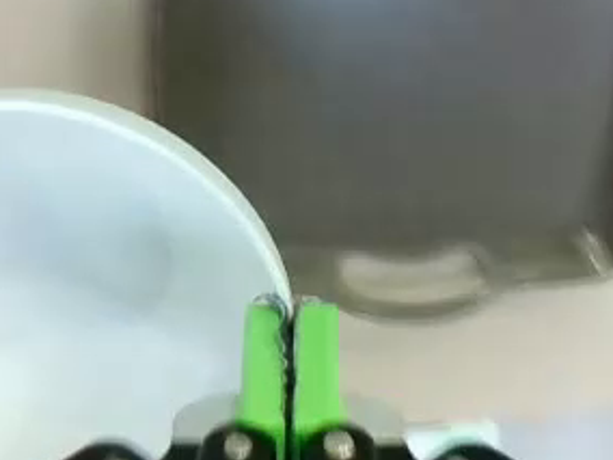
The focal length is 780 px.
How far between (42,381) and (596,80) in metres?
0.35

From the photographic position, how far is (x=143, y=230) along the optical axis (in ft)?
0.56

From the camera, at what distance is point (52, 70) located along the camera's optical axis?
37.4 cm

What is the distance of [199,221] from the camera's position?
0.17 meters

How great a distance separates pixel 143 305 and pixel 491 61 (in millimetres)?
285

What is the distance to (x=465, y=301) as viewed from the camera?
0.43 m

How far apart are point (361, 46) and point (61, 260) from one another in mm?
255

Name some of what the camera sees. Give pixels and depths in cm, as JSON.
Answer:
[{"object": "pinched bowl", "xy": [11, 273], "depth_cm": 17.3}]

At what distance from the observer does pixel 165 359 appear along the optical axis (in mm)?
187

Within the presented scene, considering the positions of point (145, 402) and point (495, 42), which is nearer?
point (145, 402)

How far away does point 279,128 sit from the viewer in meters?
0.40

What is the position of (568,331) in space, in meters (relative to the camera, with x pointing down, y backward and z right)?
(0.069, -0.494, 0.172)

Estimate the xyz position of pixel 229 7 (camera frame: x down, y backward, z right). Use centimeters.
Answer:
(-10.9, -37.4, -3.8)

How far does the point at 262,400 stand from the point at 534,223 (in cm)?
36.2

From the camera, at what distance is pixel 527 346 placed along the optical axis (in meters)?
0.49

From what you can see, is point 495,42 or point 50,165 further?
point 495,42

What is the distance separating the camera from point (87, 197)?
0.545 feet
